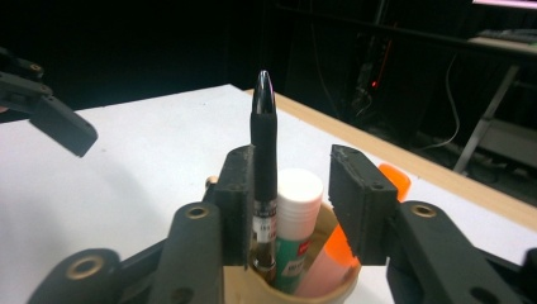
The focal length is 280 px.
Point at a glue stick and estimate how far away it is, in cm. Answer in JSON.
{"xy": [299, 183], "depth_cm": 13.4}
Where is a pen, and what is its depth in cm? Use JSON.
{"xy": [261, 218], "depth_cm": 12.1}
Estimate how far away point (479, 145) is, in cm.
135.8
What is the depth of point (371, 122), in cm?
190.4
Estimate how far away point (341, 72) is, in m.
1.46
